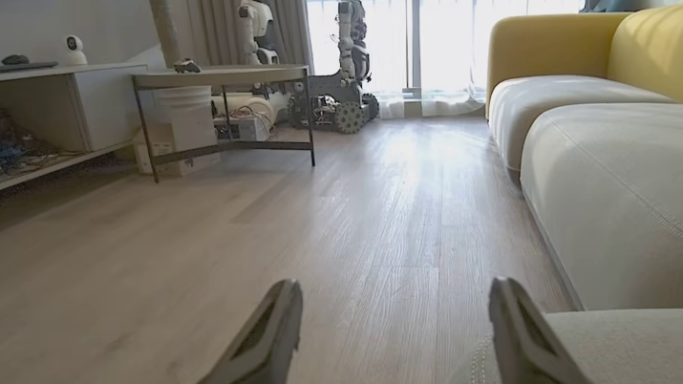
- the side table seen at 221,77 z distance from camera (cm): 214
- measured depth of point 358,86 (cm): 331
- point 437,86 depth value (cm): 381
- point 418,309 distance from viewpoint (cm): 102
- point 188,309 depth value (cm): 112
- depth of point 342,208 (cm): 172
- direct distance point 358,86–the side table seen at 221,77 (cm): 135
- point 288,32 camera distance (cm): 366
